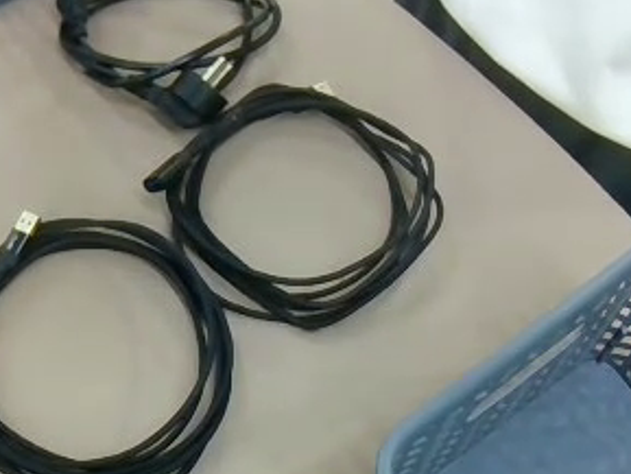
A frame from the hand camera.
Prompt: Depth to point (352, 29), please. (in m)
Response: 0.608 meters

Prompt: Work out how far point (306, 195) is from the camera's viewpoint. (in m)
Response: 0.509 meters

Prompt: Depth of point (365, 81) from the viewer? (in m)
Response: 0.576 meters

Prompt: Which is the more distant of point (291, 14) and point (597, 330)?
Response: point (291, 14)

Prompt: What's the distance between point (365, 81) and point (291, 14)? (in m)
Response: 0.089 meters

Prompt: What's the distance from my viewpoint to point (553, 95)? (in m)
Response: 0.568 meters

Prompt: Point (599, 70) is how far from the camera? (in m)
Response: 0.539 meters

